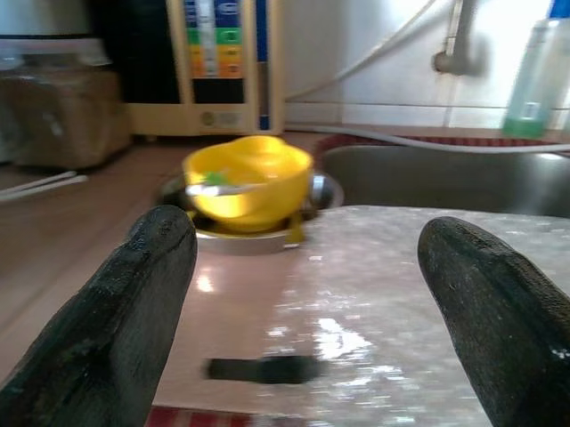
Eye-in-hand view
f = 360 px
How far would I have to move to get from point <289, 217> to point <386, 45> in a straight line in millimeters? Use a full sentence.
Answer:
In the real scene, point <289, 217> and point <386, 45> are separated by 425 mm, point to point.
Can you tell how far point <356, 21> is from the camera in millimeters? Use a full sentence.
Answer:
Point <356, 21> is at a depth of 572 mm.
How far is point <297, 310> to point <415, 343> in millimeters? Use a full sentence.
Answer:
Measured in 3D, the distance from point <297, 310> to point <415, 343> is 65 mm.
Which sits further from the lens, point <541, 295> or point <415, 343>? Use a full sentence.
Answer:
For point <415, 343> versus point <541, 295>, the deeper object is point <415, 343>.
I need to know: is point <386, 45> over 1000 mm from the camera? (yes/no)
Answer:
No
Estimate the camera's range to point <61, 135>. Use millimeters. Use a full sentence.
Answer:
The depth of point <61, 135> is 398 mm.
